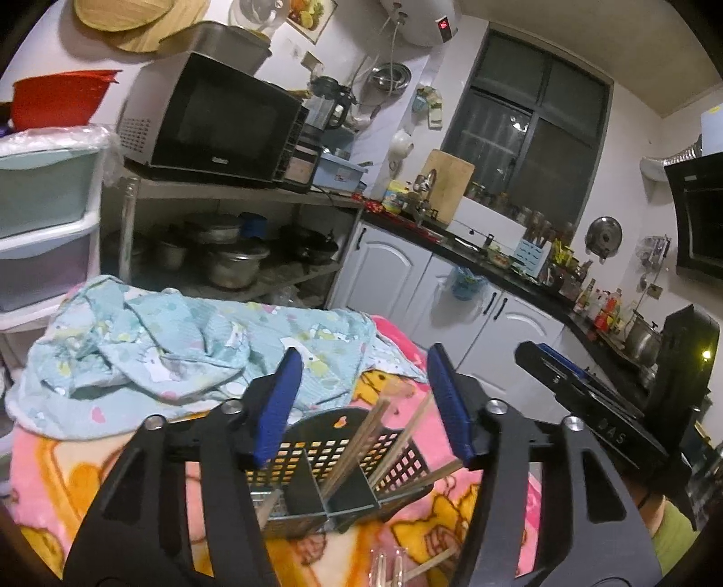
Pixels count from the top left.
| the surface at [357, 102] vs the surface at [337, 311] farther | the surface at [357, 102] |
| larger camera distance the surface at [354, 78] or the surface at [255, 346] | the surface at [354, 78] |
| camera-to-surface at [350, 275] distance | 1.6 m |
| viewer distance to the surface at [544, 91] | 1.4 m |
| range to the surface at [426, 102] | 1.5 m |
